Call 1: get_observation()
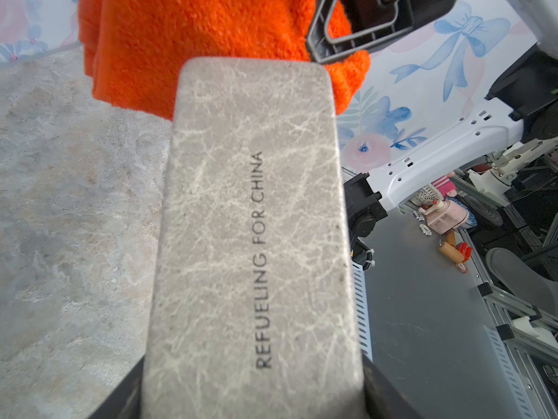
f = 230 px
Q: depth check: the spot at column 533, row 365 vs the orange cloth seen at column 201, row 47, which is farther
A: The spot at column 533, row 365.
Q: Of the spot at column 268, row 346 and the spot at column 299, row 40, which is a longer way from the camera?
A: The spot at column 299, row 40.
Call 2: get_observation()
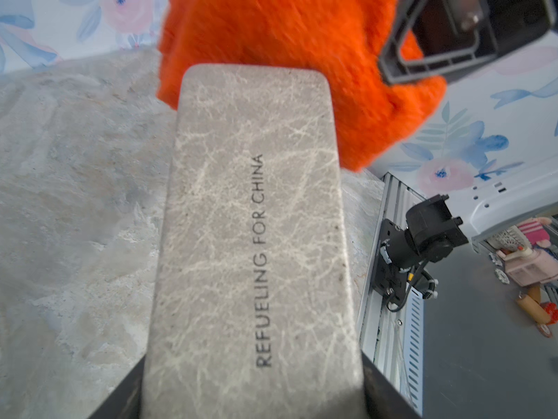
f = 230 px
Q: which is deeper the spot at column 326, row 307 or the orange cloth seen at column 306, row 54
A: The orange cloth seen at column 306, row 54.
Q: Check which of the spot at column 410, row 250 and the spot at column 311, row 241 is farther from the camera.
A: The spot at column 410, row 250.
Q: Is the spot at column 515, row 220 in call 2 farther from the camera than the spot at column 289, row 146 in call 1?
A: Yes.
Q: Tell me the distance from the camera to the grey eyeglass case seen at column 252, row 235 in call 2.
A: 8.0 centimeters.
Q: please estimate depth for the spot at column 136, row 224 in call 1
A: 35.7 centimeters.
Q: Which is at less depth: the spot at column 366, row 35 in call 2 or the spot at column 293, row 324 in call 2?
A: The spot at column 293, row 324 in call 2.
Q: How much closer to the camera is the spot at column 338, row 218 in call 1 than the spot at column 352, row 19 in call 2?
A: 2.2 centimeters.
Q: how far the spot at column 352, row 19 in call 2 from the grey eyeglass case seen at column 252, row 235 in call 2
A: 9.9 centimeters.
